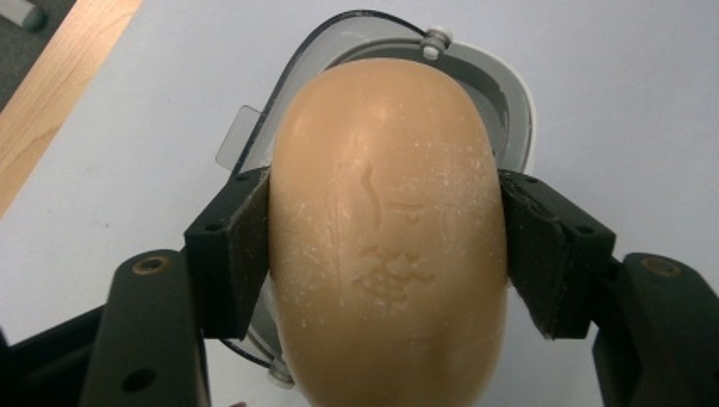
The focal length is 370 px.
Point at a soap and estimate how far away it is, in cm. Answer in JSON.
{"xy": [387, 245], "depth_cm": 7.8}
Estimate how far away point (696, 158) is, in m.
0.157
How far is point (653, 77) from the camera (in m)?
0.163
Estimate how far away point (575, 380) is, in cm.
15.0
